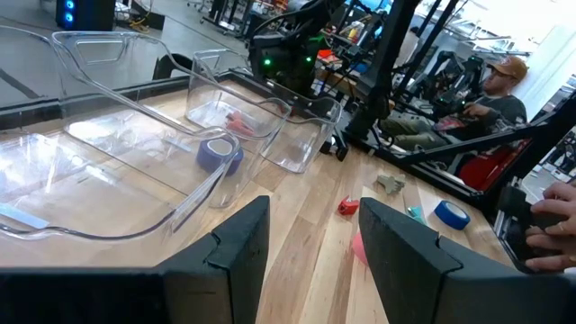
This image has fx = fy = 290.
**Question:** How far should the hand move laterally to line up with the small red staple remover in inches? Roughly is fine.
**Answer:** 3 in right

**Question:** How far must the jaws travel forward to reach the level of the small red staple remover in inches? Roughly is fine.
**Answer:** around 12 in

